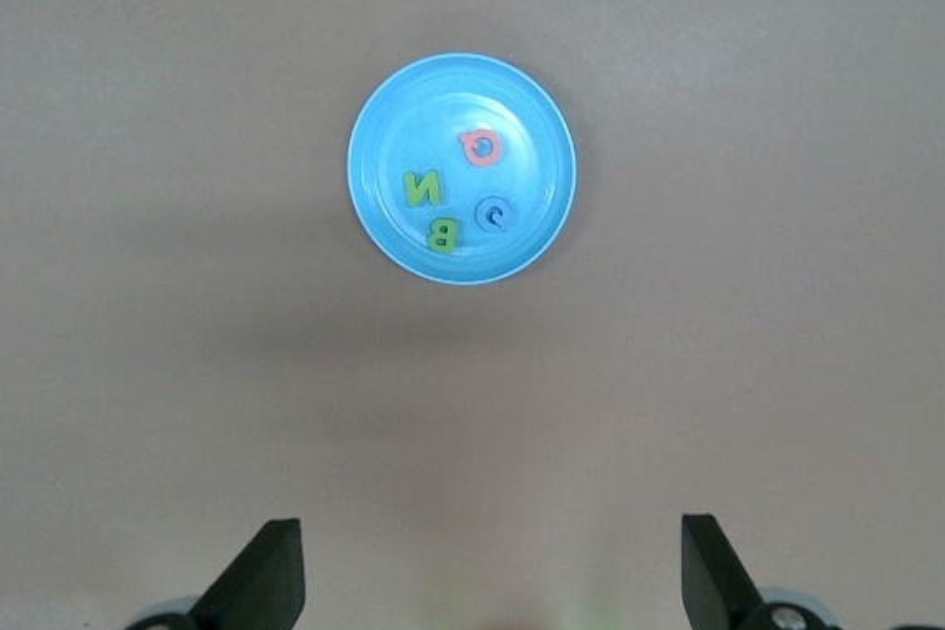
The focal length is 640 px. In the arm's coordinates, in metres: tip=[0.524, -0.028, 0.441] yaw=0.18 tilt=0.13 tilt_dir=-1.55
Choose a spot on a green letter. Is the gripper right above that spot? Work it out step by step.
Green letter: at (421, 188)
Where the gripper would land: (526, 245)
Error right in the image ≈ -0.093 m
Error up in the image ≈ 0.052 m
Image right, in the arm's axes = (cos(yaw), sin(yaw)) = (cos(0.18), sin(0.18)) = (0.984, 0.179)
Image up, in the arm's axes = (-sin(yaw), cos(yaw)) = (-0.179, 0.984)
Move = error right * image right + error up * image up = -0.093 * (0.984, 0.179) + 0.052 * (-0.179, 0.984) = (-0.101, 0.035) m
Target = tip + move = (0.524, -0.028) + (-0.101, 0.035) = (0.423, 0.007) m
Length of the move = sqrt((-0.101)^2 + 0.035^2) = 0.107 m
Lined up (within 0.02 m)? 0.107 >= 0.02, so no
